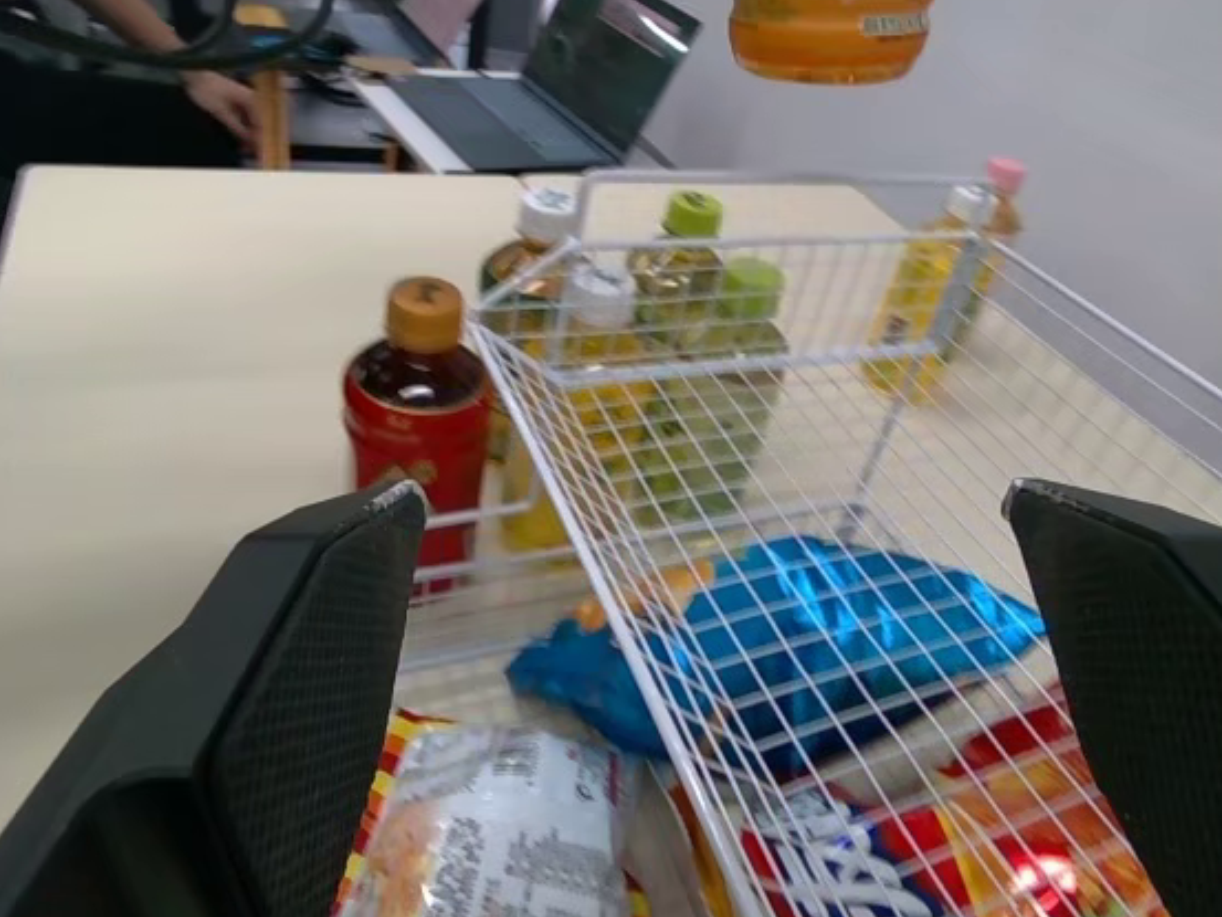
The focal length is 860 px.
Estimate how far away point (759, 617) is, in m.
0.299
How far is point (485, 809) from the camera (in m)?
0.283
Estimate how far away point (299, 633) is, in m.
0.067
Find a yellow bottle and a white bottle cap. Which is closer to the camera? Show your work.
Yellow bottle: at (599, 297), depth ≈ 36.6 cm
White bottle cap: at (546, 208), depth ≈ 43.2 cm
Compare the depths: 36.6 < 43.2
Answer: yellow bottle
